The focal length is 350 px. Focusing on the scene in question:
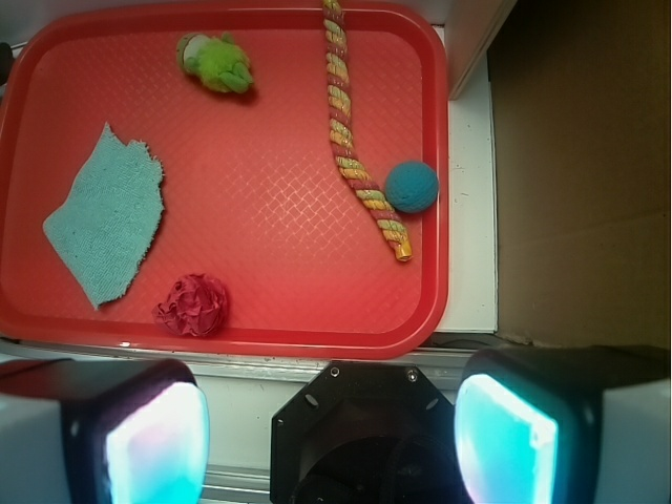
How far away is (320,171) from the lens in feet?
0.943

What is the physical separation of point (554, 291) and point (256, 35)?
1.028ft

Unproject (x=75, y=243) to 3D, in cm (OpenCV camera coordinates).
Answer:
(-21.1, -1.2, 28.8)

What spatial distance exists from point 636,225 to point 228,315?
0.869 feet

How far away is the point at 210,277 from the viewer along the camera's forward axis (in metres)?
0.278

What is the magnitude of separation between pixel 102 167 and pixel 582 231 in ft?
1.180

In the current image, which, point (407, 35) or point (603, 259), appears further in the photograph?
point (407, 35)

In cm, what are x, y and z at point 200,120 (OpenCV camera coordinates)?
(-10.3, -11.8, 29.5)

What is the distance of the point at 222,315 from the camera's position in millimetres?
273

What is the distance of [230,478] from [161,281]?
6.72 inches

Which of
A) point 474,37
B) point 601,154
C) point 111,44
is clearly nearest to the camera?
point 601,154

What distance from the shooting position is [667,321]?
12.7cm

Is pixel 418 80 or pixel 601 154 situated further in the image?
pixel 418 80

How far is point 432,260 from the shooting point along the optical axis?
0.897ft

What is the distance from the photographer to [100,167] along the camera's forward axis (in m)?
0.293

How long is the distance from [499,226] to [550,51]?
0.429 ft

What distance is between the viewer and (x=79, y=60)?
0.305 meters

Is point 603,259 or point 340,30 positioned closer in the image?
point 603,259

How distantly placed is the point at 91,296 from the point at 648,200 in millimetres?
372

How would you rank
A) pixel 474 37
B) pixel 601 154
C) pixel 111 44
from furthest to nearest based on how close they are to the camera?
pixel 111 44 > pixel 474 37 > pixel 601 154

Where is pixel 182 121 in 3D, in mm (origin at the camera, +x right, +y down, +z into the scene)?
(-119, -118, 296)

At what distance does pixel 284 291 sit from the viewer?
0.281 meters

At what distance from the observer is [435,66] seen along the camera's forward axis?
0.938 feet
